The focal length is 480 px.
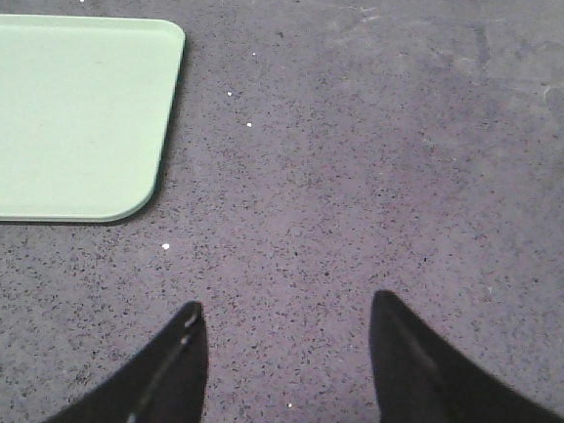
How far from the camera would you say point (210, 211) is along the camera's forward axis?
0.370 m

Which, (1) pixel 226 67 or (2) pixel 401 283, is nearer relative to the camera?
(2) pixel 401 283

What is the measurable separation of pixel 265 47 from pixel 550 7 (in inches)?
14.02

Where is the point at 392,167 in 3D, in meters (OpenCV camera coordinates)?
(0.093, -0.037, 0.406)

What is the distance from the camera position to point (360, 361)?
30.2cm

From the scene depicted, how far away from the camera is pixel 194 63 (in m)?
0.486

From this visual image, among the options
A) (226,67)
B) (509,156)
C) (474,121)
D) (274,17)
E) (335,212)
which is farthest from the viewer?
(274,17)

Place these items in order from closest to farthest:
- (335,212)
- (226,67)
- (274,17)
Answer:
(335,212)
(226,67)
(274,17)

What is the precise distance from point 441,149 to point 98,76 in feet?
1.077

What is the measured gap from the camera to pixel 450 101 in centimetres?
46.3

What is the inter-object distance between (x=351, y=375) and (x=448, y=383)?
234mm

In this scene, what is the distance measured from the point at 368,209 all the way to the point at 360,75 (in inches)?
6.77

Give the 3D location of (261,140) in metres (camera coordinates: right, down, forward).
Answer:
(-0.018, -0.063, 0.421)

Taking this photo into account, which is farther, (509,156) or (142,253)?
(509,156)

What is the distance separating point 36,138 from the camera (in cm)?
41.0

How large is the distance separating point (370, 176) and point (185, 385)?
328mm

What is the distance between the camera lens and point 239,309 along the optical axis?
0.321 metres

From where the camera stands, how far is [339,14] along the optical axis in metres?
0.554

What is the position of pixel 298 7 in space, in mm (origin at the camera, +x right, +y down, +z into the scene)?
(19, -239, 560)

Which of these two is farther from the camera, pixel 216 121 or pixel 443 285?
pixel 216 121

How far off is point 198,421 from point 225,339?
21.1 cm

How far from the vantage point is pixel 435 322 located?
320mm

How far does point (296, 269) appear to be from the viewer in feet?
1.119
